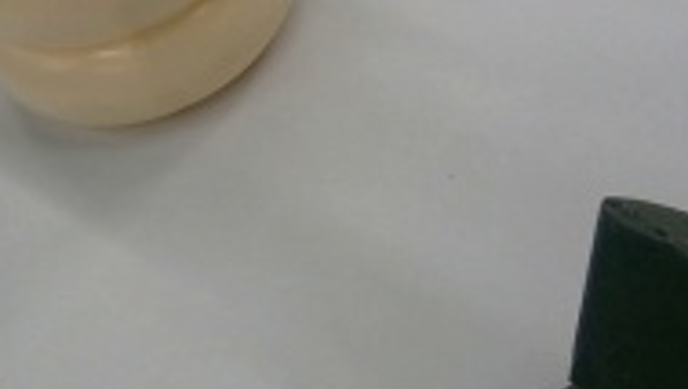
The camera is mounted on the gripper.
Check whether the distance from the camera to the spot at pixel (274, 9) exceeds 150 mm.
Yes
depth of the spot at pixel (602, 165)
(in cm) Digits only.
20.4
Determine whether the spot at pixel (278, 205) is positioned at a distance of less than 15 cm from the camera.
No
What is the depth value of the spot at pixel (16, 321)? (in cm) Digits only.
19.9
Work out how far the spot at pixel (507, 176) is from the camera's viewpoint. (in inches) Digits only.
8.1
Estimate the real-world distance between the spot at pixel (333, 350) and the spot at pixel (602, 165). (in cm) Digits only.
7.9
